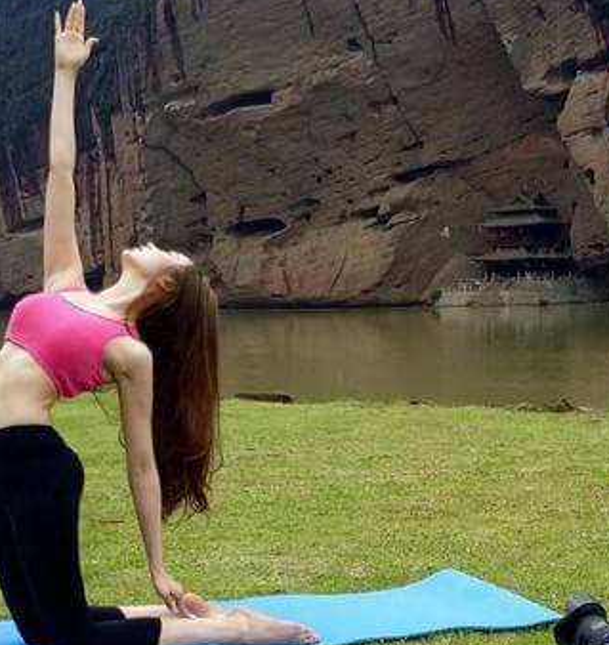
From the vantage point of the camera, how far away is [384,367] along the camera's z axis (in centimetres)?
2493

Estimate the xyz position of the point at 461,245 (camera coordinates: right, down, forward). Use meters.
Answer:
(6.33, -3.12, 49.63)

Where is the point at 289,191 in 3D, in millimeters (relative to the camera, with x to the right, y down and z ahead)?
(-655, -5698, 54133)

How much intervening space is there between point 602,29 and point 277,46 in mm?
15646

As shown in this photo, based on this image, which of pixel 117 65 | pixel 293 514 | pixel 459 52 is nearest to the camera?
pixel 293 514

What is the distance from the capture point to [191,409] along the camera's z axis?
413 centimetres

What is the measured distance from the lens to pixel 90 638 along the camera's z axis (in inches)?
154

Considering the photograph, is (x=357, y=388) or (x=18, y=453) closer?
(x=18, y=453)

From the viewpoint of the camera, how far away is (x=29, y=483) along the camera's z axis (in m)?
3.83

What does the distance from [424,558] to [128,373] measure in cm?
249

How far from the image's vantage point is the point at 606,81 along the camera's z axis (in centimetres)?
4247

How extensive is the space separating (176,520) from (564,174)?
43.3m

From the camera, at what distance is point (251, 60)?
177 ft

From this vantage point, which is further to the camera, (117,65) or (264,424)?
(117,65)

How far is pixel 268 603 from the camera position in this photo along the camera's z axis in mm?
4822

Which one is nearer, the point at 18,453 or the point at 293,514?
the point at 18,453

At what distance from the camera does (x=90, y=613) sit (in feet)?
13.3

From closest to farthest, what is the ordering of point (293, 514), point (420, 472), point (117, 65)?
point (293, 514) < point (420, 472) < point (117, 65)

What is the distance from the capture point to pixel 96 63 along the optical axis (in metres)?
60.1

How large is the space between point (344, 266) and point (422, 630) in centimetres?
4760

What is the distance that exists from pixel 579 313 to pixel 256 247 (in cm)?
1958

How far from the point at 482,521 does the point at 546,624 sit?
2.21 m

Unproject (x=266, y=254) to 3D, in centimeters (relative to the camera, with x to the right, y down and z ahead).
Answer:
(-168, -298, 5463)
